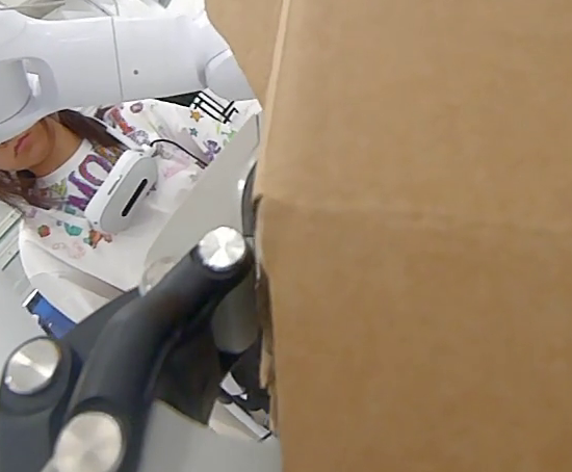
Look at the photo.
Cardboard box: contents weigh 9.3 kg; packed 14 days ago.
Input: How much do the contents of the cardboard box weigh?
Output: 9.3 kg
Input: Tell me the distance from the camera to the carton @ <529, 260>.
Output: 6.6 cm.
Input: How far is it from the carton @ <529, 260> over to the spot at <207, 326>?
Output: 4.8 cm.
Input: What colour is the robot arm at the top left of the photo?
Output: The robot arm is white.
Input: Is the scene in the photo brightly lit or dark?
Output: Brightly lit
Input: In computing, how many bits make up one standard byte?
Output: Eight
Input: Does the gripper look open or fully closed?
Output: Open, at least partly
